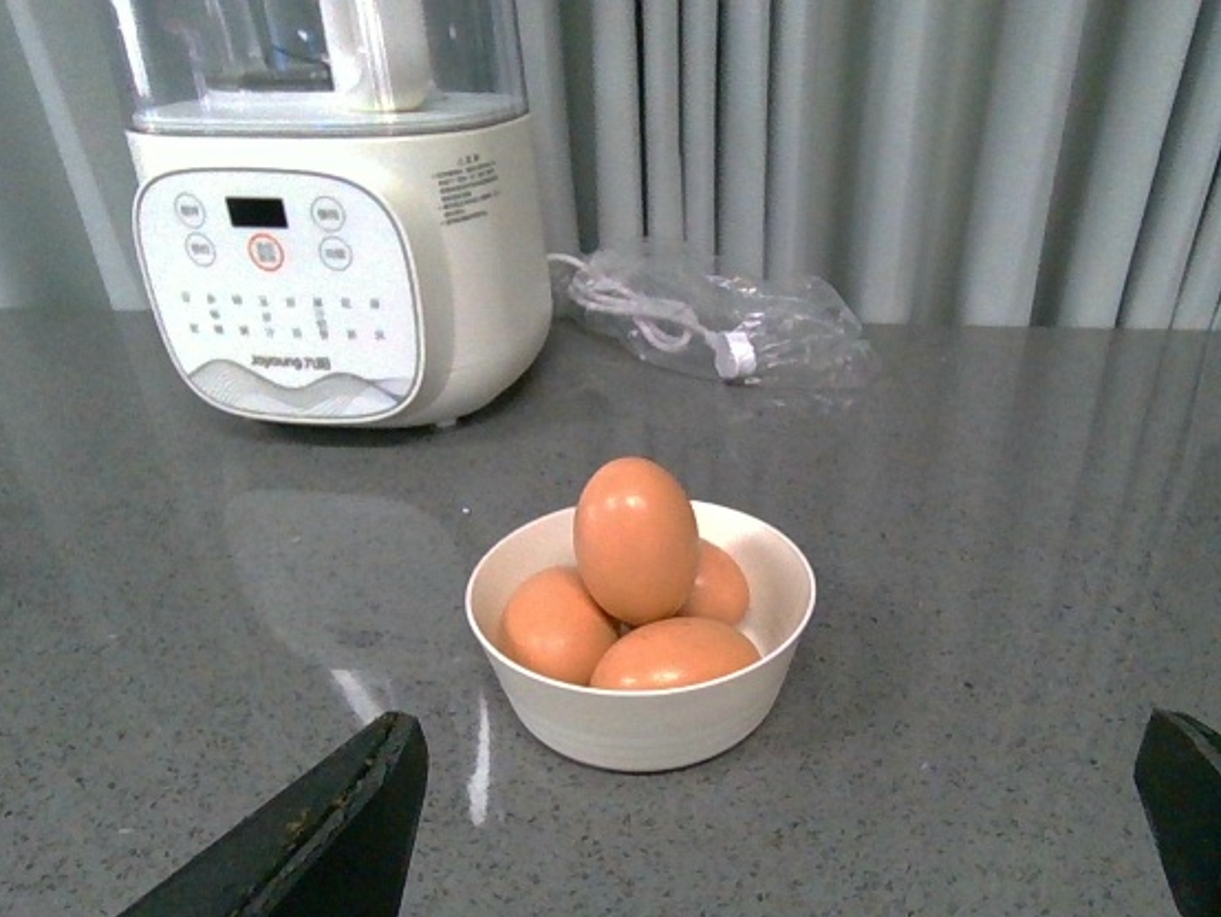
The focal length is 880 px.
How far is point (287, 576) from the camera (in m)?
0.390
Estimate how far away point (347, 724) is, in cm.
30.8
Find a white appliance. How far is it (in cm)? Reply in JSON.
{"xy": [342, 241], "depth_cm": 43.1}
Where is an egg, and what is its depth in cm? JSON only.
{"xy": [635, 519], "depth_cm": 28.1}
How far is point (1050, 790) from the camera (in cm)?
28.2
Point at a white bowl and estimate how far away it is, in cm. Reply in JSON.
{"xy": [684, 726], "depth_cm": 26.9}
